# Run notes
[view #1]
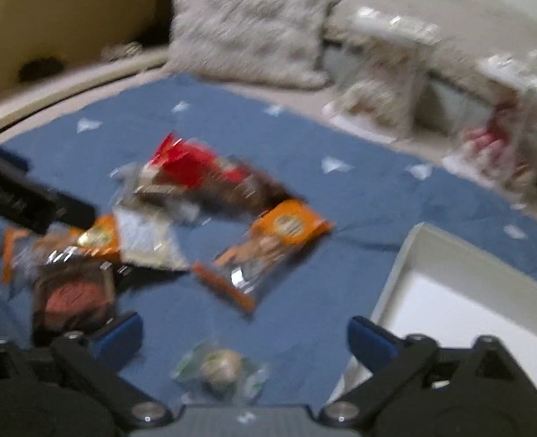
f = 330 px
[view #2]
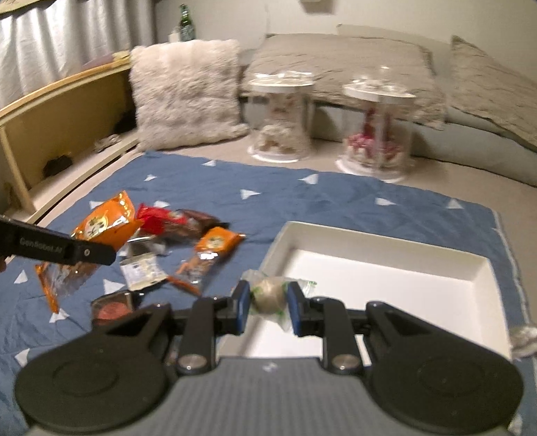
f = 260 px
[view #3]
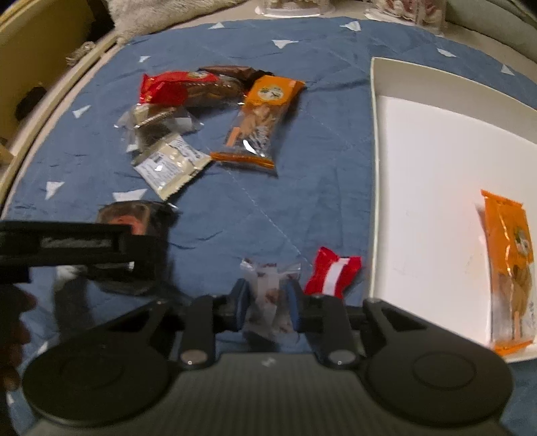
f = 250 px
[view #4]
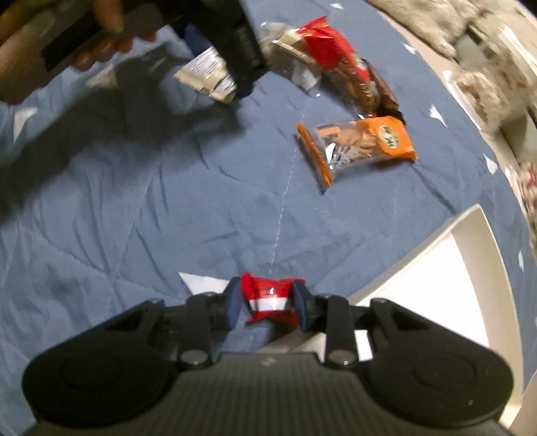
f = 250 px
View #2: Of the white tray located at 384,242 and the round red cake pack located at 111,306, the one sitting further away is the white tray.
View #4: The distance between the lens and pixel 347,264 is 7.6 inches.
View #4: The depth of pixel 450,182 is 9.6 inches.
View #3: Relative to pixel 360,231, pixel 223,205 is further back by 1.2 inches.
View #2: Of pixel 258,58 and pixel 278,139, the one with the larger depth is pixel 258,58.
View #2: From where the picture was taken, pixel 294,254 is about 15.4 inches away.
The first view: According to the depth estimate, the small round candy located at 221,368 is 7.7 inches from the camera.
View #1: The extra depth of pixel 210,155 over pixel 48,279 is 5.2 inches.
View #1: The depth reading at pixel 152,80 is 22.7 inches.
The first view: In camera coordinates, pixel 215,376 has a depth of 7.6 inches.
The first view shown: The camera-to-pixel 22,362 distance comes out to 2.4 inches.
